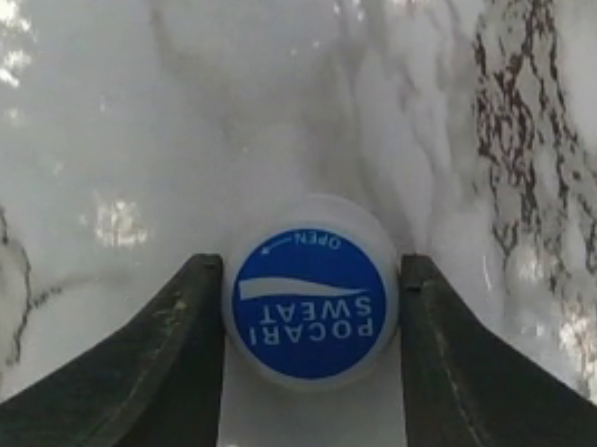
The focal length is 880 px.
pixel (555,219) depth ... 15.0 centimetres
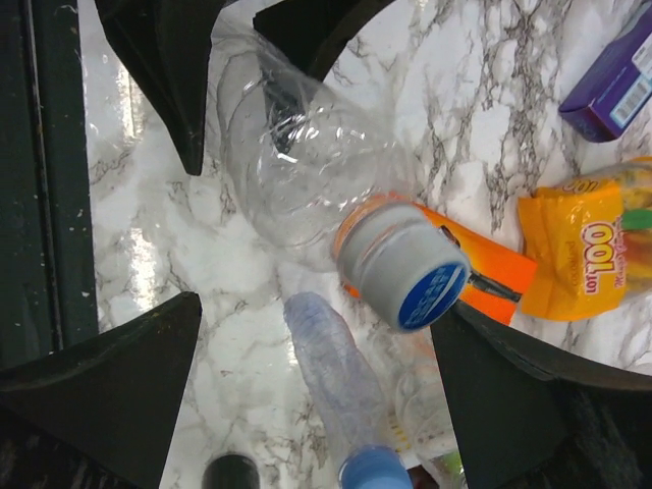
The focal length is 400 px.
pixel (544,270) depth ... 39.6 centimetres
